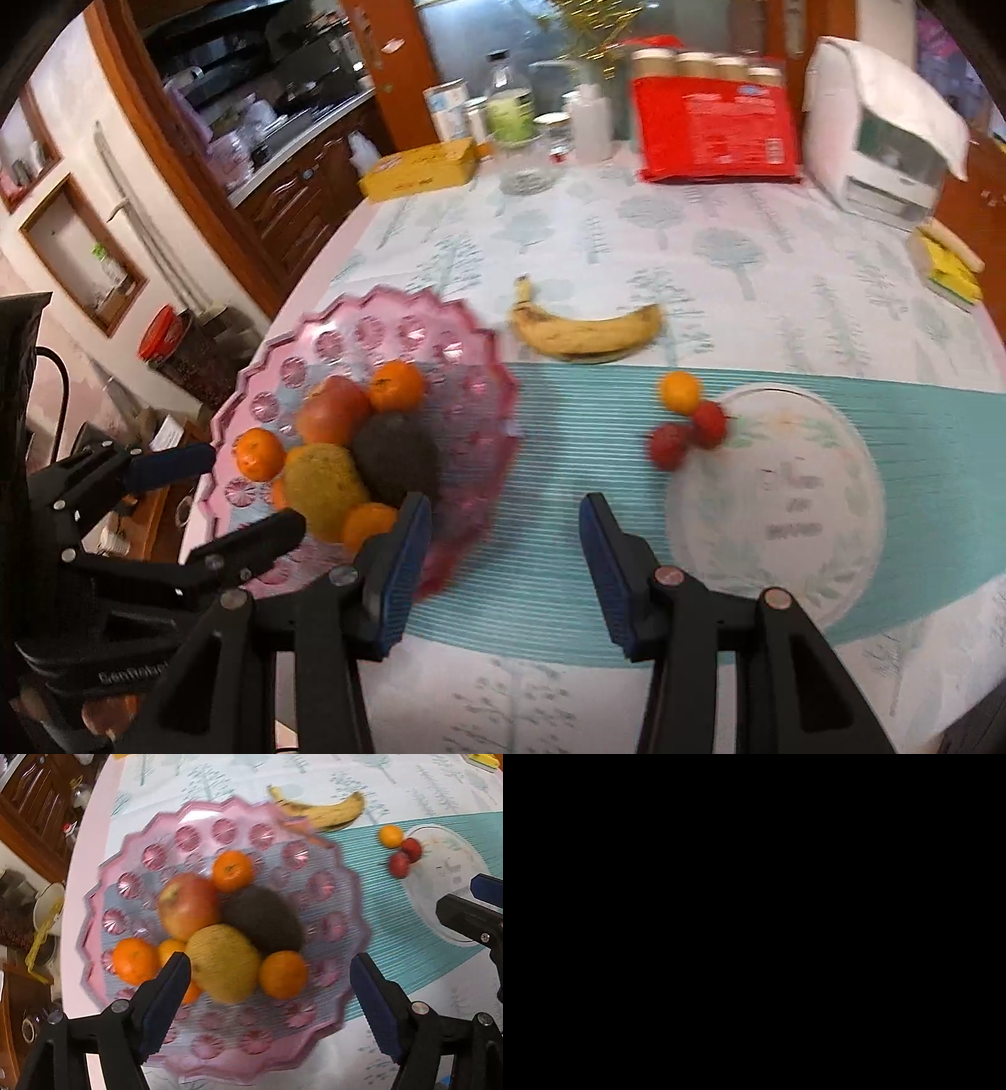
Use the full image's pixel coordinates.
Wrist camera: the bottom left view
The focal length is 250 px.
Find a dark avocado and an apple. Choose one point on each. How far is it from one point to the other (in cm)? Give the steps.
Dark avocado: at (265, 919), depth ≈ 21.8 cm
Apple: at (188, 906), depth ≈ 21.9 cm
Offset across the image ≈ 7.1 cm
Depth offset = 21.9 − 21.8 = 0.1 cm
Straight-line distance = √(offset across the image² + depth offset²) = √(7.1² + 0.1²) = 7.1 cm
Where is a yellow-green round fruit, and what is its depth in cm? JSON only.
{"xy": [224, 962], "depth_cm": 18.4}
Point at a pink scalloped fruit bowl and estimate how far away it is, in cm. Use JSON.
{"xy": [228, 832], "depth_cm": 27.6}
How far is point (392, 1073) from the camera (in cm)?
19.4
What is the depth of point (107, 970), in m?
0.199
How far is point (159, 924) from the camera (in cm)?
25.9
